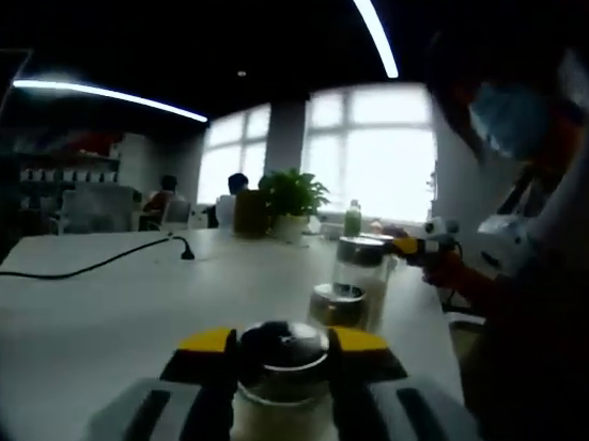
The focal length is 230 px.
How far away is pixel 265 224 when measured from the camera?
47.44 inches

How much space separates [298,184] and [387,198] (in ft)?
5.412

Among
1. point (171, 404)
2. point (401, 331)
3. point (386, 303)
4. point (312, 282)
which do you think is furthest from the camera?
point (312, 282)

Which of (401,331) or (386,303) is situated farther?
(386,303)

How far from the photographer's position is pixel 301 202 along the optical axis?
1107 millimetres

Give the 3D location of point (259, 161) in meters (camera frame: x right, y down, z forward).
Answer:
(-0.556, -0.944, 3.462)

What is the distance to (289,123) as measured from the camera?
312.5 cm

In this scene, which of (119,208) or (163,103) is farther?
(163,103)

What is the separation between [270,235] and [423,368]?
3.474ft

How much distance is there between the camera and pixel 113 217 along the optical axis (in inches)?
41.30

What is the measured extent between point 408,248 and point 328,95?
3065 millimetres

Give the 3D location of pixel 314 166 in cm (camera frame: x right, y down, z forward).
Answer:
(27.5, -73.1, 293.3)

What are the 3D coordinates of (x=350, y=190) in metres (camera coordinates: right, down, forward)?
(0.680, -0.369, 2.664)

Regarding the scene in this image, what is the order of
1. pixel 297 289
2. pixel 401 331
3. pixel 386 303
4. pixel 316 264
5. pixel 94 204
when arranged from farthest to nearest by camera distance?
pixel 94 204, pixel 316 264, pixel 297 289, pixel 386 303, pixel 401 331

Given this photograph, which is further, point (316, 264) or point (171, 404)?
point (316, 264)

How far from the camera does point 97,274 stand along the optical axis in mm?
300

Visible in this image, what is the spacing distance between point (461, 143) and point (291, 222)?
7.450 feet

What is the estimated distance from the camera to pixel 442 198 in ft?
6.724

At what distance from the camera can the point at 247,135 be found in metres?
3.622

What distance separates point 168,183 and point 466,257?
3.743m

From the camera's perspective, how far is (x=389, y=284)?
481 millimetres

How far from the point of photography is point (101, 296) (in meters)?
0.228

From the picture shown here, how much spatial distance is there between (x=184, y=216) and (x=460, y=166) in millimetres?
3238
